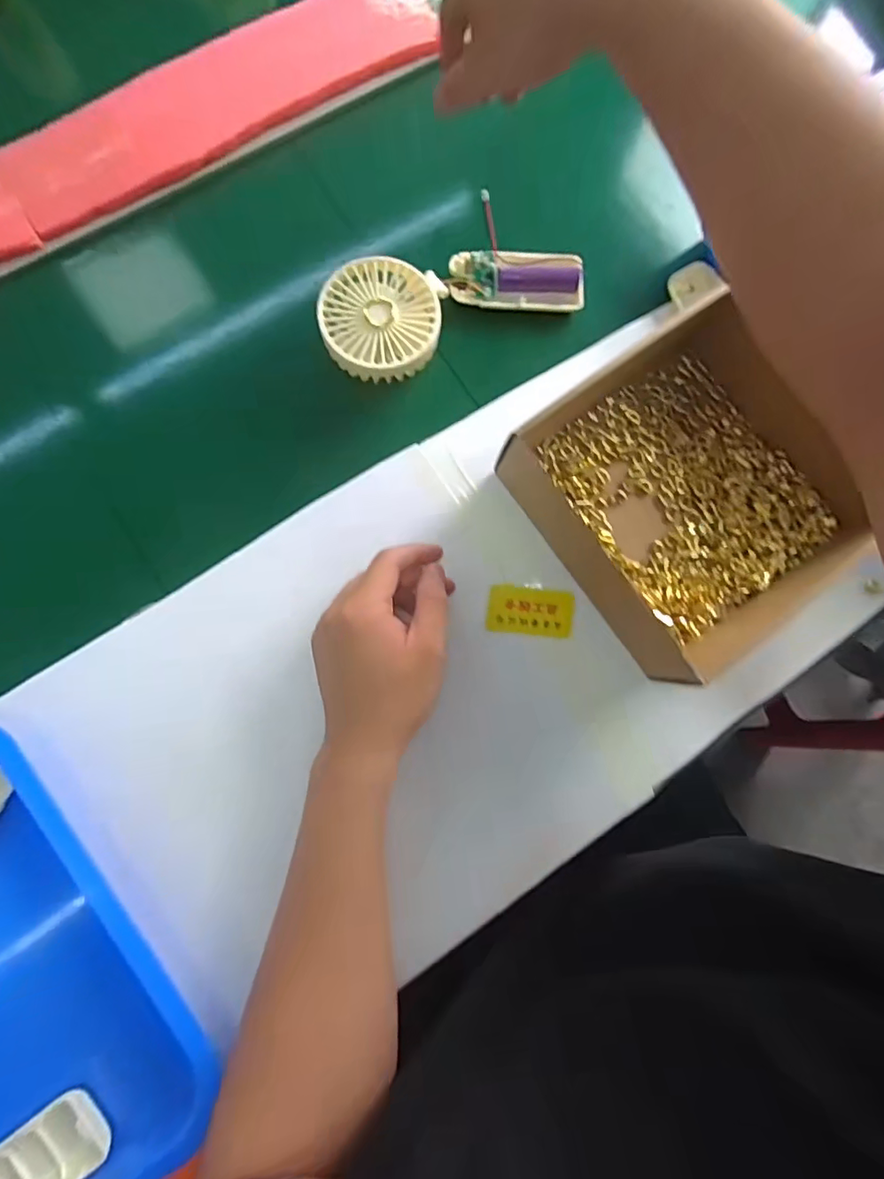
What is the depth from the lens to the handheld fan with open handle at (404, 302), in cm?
41.3
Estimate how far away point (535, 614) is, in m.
0.398
